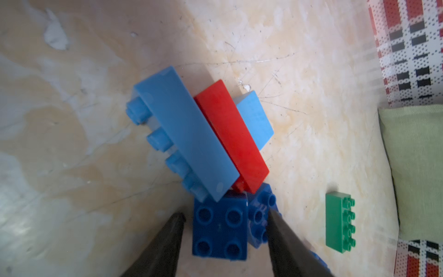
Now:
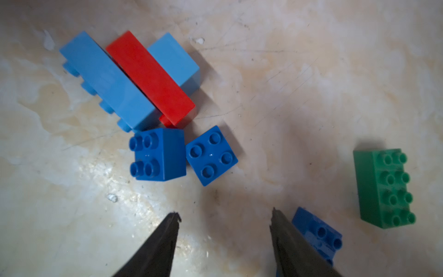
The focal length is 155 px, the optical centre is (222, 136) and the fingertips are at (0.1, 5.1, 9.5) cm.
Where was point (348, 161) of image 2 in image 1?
[323, 202]
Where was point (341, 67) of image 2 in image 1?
[324, 130]
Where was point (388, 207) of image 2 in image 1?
[345, 237]
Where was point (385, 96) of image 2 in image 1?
[339, 153]
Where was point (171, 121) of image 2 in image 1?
[250, 188]
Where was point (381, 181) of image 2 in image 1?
[343, 219]
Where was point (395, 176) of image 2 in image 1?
[350, 215]
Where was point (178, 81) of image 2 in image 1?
[258, 147]
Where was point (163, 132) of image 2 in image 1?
[248, 203]
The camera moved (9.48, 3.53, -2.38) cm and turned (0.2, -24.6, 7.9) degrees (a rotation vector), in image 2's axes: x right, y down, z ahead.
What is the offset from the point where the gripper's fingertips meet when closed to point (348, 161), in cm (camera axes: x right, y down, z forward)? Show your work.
Match in image 1: (323, 202)
Lens distortion: small
Corrected for the turn = (323, 202) rotated by (-0.2, 24.6, -7.9) degrees = (484, 213)
Shift in x = 484 - 348 = 136 px
Pixels from centre = 484 - 222 = 262 px
Depth = (focal length × move right - pixels from centre × move ahead) / shift = (155 × 9.48 - 262 × (-2.38)) / 136 = (1469.4 - (-623.56)) / 136 = 2092.96 / 136 = 15.4 cm
Right of the camera ≈ 12.5 cm
Down from the camera ≈ 2.3 cm
From the fingertips = (right, down, depth) - fingertips = (12.5, 2.3, 15.4) - (0.1, 5.1, 9.5) = (12.4, -2.8, 5.9) cm
If I closed now, would that point be between the fingertips? no
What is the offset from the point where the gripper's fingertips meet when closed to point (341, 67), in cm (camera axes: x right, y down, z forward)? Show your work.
Match in image 1: (324, 130)
Lens distortion: small
Corrected for the turn = (324, 130) rotated by (-0.2, 24.6, -7.9) degrees = (466, 99)
Shift in x = 466 - 341 = 125 px
Pixels from centre = 466 - 222 = 244 px
Depth = (focal length × move right - pixels from centre × move ahead) / shift = (155 × 9.48 - 244 × (-2.38)) / 125 = (1469.4 - (-580.72)) / 125 = 2050.12 / 125 = 16.4 cm
Right of the camera ≈ 12.5 cm
Down from the camera ≈ -6.8 cm
From the fingertips = (right, down, depth) - fingertips = (12.5, -6.8, 16.4) - (0.1, 5.1, 9.5) = (12.4, -11.9, 6.9) cm
If I closed now, would that point be between the fingertips? no
